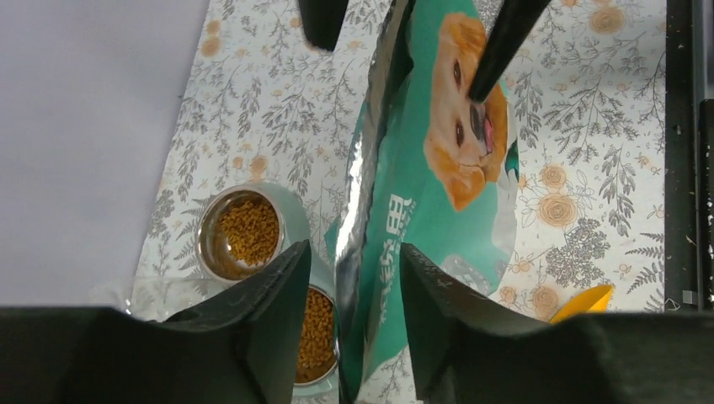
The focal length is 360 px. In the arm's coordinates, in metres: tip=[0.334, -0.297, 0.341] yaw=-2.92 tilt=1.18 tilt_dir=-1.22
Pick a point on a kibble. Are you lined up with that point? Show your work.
Kibble: at (248, 222)
Spot straight below the gripper: (429, 291)
Error right in the image ≈ -0.241 m
Error up in the image ≈ 0.094 m
Image right, in the arm's axes = (cos(yaw), sin(yaw)) = (cos(-2.92), sin(-2.92)) = (-0.976, -0.220)
Image up, in the arm's axes = (-sin(yaw), cos(yaw)) = (0.220, -0.976)
Move = error right * image right + error up * image up = -0.241 * (-0.976, -0.220) + 0.094 * (0.220, -0.976) = (0.256, -0.039) m
Goal = tip + move = (0.334, -0.297) + (0.256, -0.039) = (0.590, -0.336) m
Length of the move = sqrt(0.256^2 + (-0.039)^2) = 0.259 m
Lined up (within 0.02 m)? 0.259 >= 0.02, so no
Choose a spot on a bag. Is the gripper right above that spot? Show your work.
Bag: at (444, 174)
Spot straight below the gripper: (429, 291)
Error right in the image ≈ 0.037 m
Error up in the image ≈ 0.048 m
Image right, in the arm's axes = (cos(yaw), sin(yaw)) = (cos(-2.92), sin(-2.92)) = (-0.976, -0.220)
Image up, in the arm's axes = (-sin(yaw), cos(yaw)) = (0.220, -0.976)
Move = error right * image right + error up * image up = 0.037 * (-0.976, -0.220) + 0.048 * (0.220, -0.976) = (-0.026, -0.055) m
Goal = tip + move = (0.334, -0.297) + (-0.026, -0.055) = (0.308, -0.352) m
Length of the move = sqrt((-0.026)^2 + (-0.055)^2) = 0.061 m
Lined up (within 0.02 m)? 0.061 >= 0.02, so no
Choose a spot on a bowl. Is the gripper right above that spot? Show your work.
Bowl: at (226, 268)
Spot straight below the gripper: (429, 291)
Error right in the image ≈ -0.266 m
Error up in the image ≈ 0.030 m
Image right, in the arm's axes = (cos(yaw), sin(yaw)) = (cos(-2.92), sin(-2.92)) = (-0.976, -0.220)
Image up, in the arm's axes = (-sin(yaw), cos(yaw)) = (0.220, -0.976)
Move = error right * image right + error up * image up = -0.266 * (-0.976, -0.220) + 0.030 * (0.220, -0.976) = (0.266, 0.029) m
Goal = tip + move = (0.334, -0.297) + (0.266, 0.029) = (0.600, -0.268) m
Length of the move = sqrt(0.266^2 + 0.029^2) = 0.268 m
Lined up (within 0.02 m)? 0.268 >= 0.02, so no
